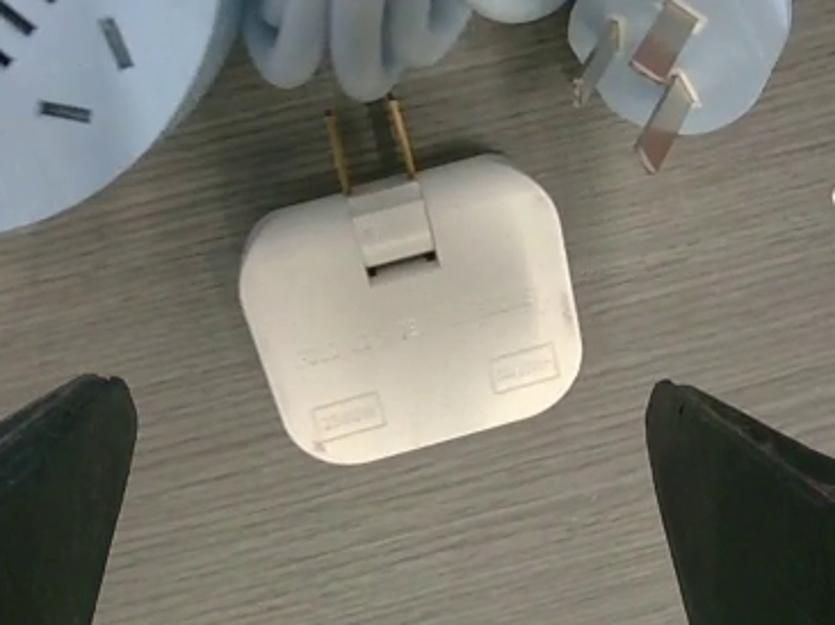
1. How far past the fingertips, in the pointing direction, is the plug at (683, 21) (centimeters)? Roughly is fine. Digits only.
5
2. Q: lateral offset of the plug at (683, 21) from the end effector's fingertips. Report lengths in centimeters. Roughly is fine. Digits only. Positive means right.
5
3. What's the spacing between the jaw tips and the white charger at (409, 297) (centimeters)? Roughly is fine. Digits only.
3
